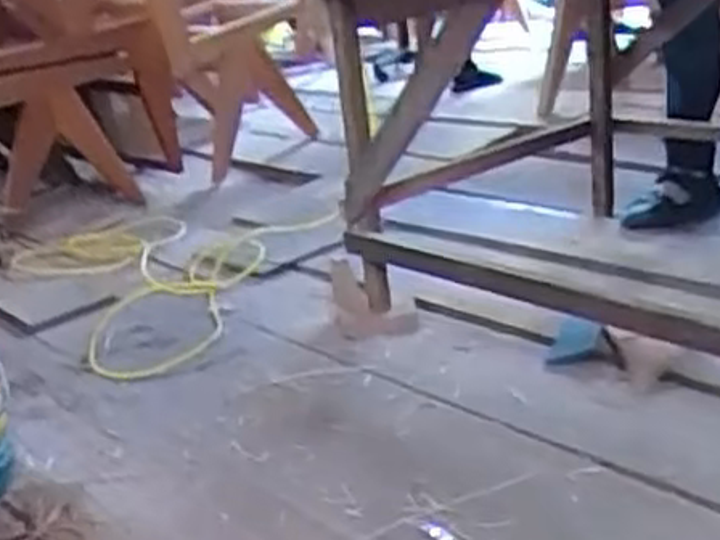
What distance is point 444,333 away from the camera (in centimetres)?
200.7

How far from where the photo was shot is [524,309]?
6.300 ft

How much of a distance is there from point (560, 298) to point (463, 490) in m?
0.374

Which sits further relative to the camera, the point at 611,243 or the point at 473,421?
the point at 611,243

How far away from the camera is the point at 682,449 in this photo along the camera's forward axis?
1500 millimetres

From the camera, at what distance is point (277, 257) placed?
2438 mm

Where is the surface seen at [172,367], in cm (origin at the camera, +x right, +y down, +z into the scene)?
(-36.0, 18.8, 205.0)

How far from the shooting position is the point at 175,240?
2817 mm

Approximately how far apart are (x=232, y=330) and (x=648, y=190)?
1133mm

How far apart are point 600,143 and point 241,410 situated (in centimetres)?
129.5

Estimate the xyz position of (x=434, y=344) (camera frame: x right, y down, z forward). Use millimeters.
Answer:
(140, 140, 1975)

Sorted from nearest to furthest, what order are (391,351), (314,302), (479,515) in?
(479,515) → (391,351) → (314,302)

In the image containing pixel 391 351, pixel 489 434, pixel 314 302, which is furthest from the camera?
pixel 314 302

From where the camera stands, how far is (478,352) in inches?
76.11

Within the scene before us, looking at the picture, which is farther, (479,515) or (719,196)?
(719,196)

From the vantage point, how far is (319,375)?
1.924m

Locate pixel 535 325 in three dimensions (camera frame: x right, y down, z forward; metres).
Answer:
(0.319, 0.101, 1.920)

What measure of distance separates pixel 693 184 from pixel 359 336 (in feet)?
3.239

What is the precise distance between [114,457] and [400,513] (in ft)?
1.763

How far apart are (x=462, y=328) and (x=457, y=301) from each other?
0.215 ft

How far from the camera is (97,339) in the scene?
2.190 meters

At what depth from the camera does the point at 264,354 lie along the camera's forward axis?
211.2cm

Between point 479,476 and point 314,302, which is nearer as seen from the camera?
point 479,476
